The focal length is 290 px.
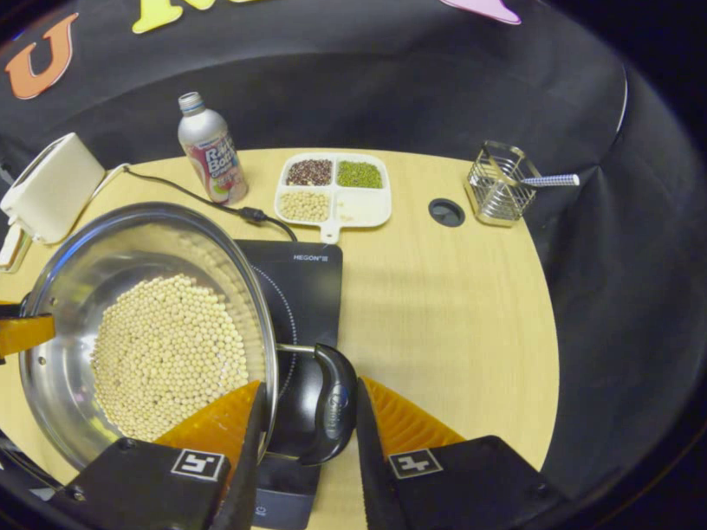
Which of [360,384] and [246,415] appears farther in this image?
[360,384]

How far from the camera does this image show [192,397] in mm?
162

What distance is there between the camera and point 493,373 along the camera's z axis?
0.849 ft

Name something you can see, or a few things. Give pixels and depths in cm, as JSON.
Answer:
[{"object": "drink bottle", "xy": [211, 159], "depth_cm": 29.2}, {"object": "steel pot", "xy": [146, 330], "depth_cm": 19.0}, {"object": "induction cooktop", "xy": [302, 269], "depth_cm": 26.5}]

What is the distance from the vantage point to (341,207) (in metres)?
0.356

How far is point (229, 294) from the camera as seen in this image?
0.197 meters

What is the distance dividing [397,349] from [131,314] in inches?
10.37

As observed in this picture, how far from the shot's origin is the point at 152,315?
7.73 inches

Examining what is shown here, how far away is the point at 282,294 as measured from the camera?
0.250 m

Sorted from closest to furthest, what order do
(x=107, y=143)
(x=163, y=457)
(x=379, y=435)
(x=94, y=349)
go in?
(x=163, y=457)
(x=379, y=435)
(x=94, y=349)
(x=107, y=143)

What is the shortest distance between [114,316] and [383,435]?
261 millimetres

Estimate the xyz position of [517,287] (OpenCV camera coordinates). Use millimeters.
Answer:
(213, 29, 316)

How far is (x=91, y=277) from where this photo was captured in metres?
0.179

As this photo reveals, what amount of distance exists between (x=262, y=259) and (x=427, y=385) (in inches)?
8.70

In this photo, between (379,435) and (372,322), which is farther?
(372,322)

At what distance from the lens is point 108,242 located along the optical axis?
0.577 ft

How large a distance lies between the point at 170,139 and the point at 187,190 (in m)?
0.239

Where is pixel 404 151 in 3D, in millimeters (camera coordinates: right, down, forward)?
(118, -277, 558)
